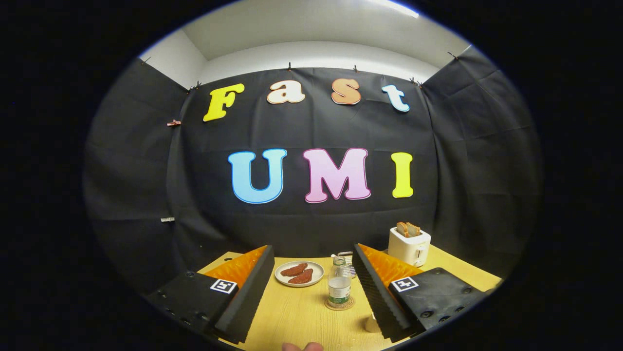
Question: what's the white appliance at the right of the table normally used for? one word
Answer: toasting

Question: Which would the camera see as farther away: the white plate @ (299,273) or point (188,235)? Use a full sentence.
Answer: Ranking the white plate @ (299,273) and point (188,235) by depth, the farther comes out as point (188,235).

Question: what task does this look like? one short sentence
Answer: A gripper seems to be about to handle food or items on a breakfast-style table.

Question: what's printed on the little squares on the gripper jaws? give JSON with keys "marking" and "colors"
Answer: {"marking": "square fiducial-style tag", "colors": ["black", "white"]}

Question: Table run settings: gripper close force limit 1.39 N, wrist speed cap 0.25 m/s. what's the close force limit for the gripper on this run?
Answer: 1.39 N

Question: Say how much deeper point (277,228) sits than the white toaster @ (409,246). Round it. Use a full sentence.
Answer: The depth of point (277,228) minus the depth of the white toaster @ (409,246) comes out to 30 cm.

